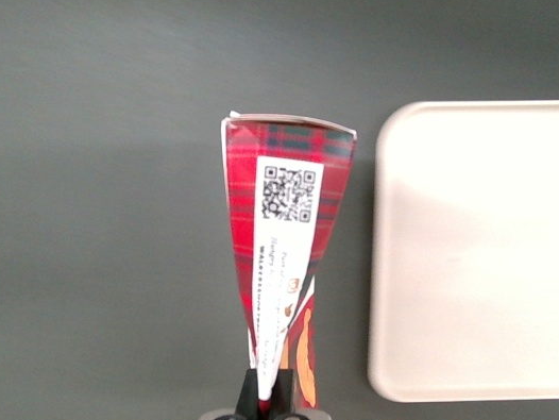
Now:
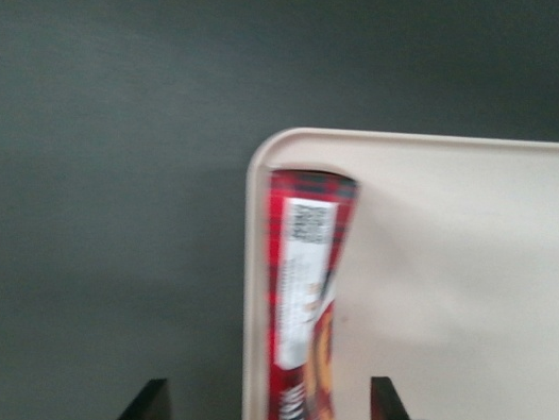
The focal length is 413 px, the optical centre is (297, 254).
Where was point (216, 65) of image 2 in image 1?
[349, 54]
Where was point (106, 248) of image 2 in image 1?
hidden
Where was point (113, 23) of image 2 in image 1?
[262, 25]
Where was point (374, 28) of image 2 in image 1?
[483, 11]
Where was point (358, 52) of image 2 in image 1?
[469, 33]
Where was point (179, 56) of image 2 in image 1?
[318, 49]
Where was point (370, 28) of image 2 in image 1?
[479, 11]
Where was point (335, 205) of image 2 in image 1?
moved
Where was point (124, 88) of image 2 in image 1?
[272, 80]
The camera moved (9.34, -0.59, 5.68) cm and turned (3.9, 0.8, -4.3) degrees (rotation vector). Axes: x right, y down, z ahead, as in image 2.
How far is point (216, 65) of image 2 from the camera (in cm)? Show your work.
Same point in image 1: (349, 54)
Lens distortion: small
Without the rotation = (349, 54) rotated by (-3.9, -0.8, 4.3) degrees = (355, 92)
Shift in x = 355 − 216 = 139 px
Pixels from centre = 355 − 297 = 58 px
Depth = (focal length × move right − pixels from centre × move ahead) / shift = (413 × 9.34 − 58 × 5.68) / 139 = (3857.42 − 329.44) / 139 = 3527.98 / 139 = 25.4 cm
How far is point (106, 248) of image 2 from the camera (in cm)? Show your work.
Same point in image 1: hidden, so can't triangulate
Depth by eye ≈ 27.7 cm
